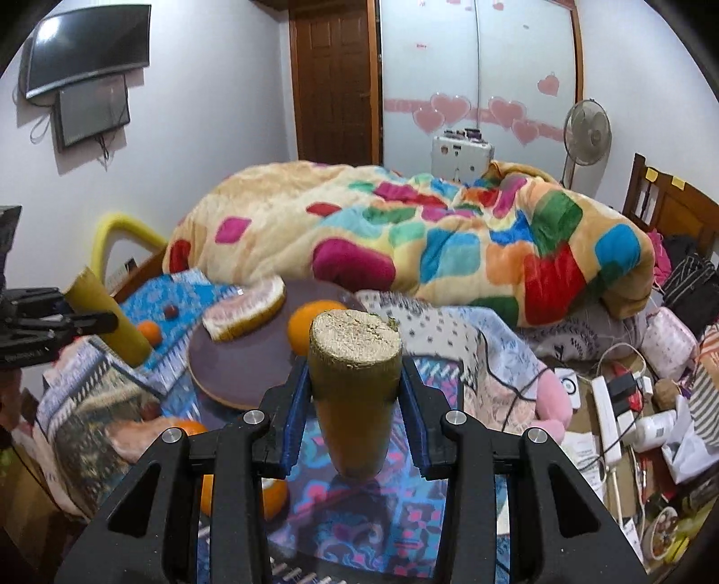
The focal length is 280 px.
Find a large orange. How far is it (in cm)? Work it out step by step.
Position in the image: (300, 321)
Opposite edges: (290, 345), (328, 300)
Size in the image = sqrt((328 - 290)**2 + (345 - 300)**2) = 59 px
Actual size ~ 5.4 cm
Depth = focal length * actual size / size in the image = 280 * 5.4 / 59 = 25.6 cm
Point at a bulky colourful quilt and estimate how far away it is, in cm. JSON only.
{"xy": [515, 244], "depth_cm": 49.2}
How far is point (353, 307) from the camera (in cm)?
30.7
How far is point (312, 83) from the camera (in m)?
2.072
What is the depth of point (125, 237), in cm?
102.7
